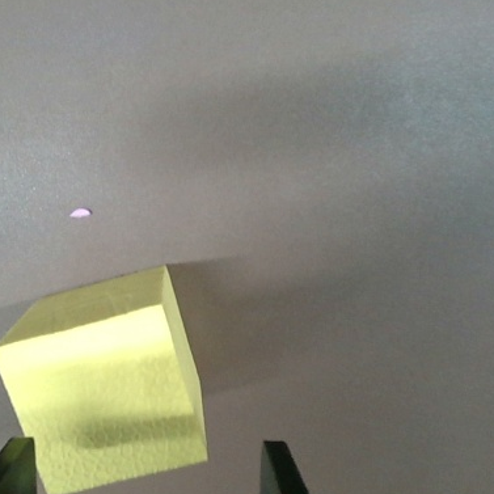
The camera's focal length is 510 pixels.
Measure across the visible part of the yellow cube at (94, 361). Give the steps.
Physical size ≈ 8.0 cm
Edges: (74, 290), (127, 479)
Size in the image = √((127 - 74)² + (479 - 290)²) = 196 px
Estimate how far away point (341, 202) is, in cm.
22.2
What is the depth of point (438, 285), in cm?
23.2
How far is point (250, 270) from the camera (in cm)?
22.9
